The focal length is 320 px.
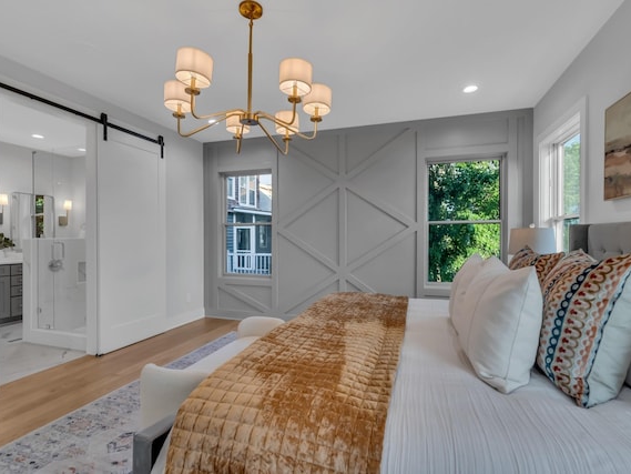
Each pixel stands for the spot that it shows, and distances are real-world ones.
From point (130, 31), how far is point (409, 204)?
3141 millimetres

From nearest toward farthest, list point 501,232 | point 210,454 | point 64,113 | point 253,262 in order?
point 210,454
point 64,113
point 501,232
point 253,262

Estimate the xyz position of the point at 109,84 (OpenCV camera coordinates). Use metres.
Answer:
(-1.94, -1.42, 2.96)

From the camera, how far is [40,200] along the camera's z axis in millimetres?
5060

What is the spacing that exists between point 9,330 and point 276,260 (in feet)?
11.5

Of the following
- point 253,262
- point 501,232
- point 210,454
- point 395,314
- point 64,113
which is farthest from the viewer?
point 253,262

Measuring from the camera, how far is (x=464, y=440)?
816 millimetres

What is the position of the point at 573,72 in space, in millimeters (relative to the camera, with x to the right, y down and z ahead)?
(2011, -1278, 2468)

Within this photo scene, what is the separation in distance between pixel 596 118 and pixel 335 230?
8.85 feet

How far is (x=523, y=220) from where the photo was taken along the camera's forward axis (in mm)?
3519

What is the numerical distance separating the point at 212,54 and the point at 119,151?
5.74 feet

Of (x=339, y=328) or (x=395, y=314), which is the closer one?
(x=339, y=328)

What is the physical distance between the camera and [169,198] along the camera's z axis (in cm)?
414

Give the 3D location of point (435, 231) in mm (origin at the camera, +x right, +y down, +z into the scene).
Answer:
(1490, -69, 3943)

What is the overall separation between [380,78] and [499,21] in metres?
0.96

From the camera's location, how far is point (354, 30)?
216 cm

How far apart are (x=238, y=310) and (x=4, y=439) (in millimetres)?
2857

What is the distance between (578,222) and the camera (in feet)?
8.50

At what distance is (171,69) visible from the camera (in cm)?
268

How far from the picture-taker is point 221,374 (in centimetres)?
112

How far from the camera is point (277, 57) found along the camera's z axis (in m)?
2.47

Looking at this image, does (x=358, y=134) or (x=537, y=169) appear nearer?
(x=537, y=169)

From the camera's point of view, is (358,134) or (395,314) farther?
(358,134)
